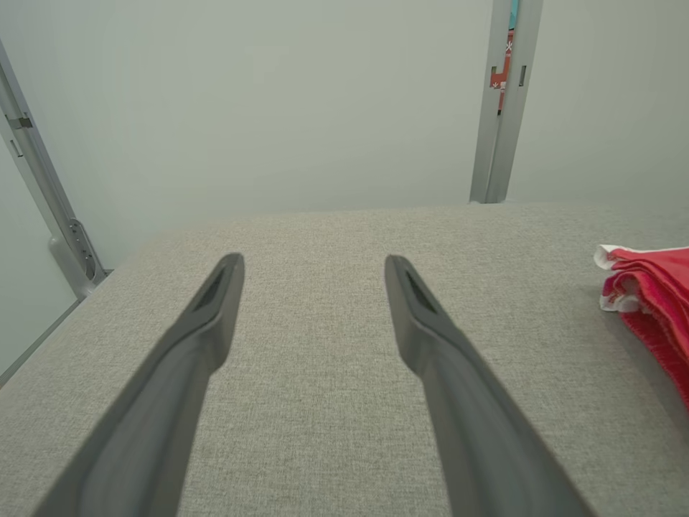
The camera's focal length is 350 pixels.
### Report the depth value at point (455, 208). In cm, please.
46.5 cm

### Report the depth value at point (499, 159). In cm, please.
74.1 cm

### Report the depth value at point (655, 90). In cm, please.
67.0 cm

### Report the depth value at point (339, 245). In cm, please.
38.9 cm

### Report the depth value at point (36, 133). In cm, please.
68.9 cm

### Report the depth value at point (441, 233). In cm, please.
40.2 cm

